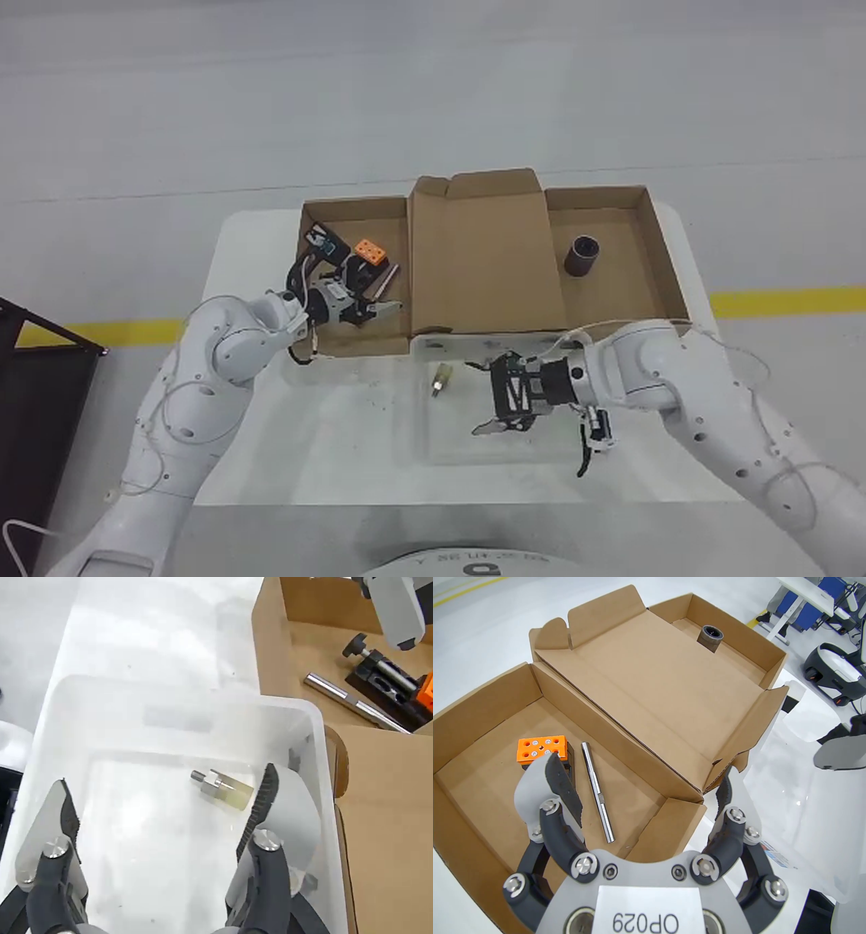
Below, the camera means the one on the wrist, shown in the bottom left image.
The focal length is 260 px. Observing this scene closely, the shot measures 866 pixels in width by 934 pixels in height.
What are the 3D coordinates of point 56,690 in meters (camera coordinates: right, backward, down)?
(-0.119, -0.182, -0.048)

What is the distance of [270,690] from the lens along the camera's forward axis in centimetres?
30.8

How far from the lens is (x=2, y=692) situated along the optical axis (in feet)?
3.233

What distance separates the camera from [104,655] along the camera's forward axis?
31.4cm

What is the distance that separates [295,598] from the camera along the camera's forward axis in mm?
379

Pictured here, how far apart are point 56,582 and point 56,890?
176.8 cm

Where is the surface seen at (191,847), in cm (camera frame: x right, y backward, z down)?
(-2.6, -24.1, 8.6)

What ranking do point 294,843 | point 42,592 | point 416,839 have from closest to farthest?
point 294,843
point 416,839
point 42,592

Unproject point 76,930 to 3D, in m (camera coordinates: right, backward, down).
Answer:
(-0.033, -0.055, 0.042)

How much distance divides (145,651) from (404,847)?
13.17 inches

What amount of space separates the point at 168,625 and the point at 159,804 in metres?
0.245

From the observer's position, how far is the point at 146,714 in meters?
0.220

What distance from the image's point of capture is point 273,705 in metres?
0.213

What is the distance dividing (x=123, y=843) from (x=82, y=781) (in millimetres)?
73

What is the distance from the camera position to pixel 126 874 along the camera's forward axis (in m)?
0.217

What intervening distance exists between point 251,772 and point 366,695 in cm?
19.8

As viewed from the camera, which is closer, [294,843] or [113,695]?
[294,843]

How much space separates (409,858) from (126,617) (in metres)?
0.405

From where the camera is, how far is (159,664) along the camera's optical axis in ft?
1.062

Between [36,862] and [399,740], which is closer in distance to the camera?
[36,862]

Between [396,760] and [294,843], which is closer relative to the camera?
[294,843]

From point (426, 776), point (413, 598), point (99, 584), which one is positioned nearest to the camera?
point (413, 598)

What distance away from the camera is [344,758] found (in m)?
0.202
